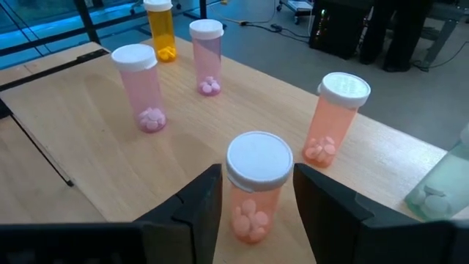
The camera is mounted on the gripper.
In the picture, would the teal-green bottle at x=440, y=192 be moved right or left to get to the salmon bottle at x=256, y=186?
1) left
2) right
1
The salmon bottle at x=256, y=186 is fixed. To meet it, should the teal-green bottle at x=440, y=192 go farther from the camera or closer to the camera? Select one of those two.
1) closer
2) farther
1
